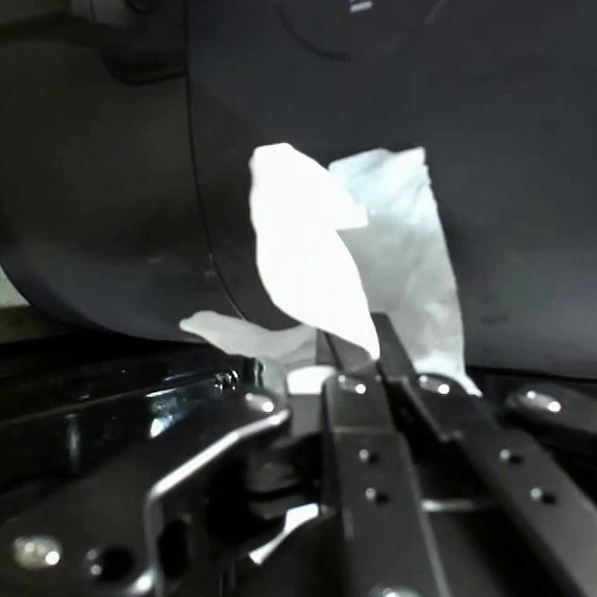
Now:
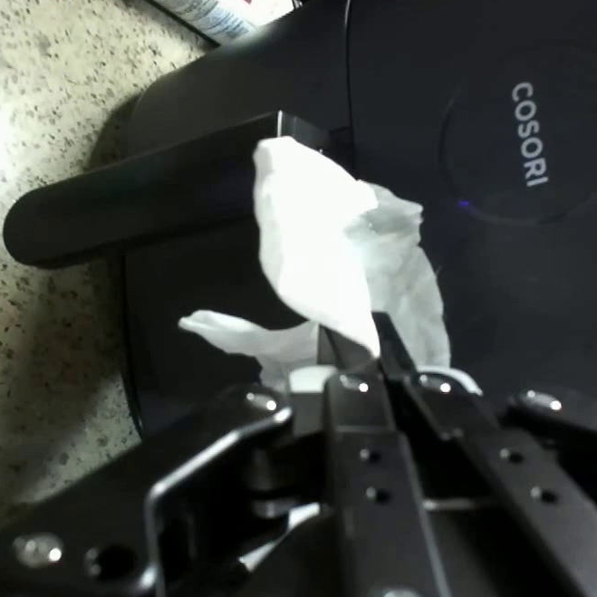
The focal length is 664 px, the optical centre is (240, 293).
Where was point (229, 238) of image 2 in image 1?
[60, 47]
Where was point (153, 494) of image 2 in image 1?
on the gripper
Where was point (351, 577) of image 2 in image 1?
on the gripper
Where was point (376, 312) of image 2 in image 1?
moved
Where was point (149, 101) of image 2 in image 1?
out of view
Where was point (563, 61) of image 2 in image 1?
out of view
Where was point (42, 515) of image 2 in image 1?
on the gripper
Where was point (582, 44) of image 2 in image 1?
out of view
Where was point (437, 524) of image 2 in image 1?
on the gripper
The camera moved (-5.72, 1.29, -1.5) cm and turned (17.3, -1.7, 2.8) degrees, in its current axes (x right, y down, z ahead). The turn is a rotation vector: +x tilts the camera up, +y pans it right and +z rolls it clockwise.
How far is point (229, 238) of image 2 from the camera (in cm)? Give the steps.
In image 1: (60, 47)
Lens distortion: small
Without the rotation = (60, 47) rotated by (-17.3, 1.7, -2.8) degrees = (85, 267)
Shift in x = 85 - 229 = -144 px
Pixels from centre = 85 - 240 = -155 px
Depth = (focal length * move right - pixels from centre * move ahead) / shift = (664 * (-5.72) - (-155) * (-1.5)) / (-144) = (-3798.08 - 232.5) / (-144) = -4030.58 / (-144) = 28.0 cm
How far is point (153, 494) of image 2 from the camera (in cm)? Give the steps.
In image 1: it moves with the camera, so can't triangulate
Estimated depth ≈ 9.6 cm
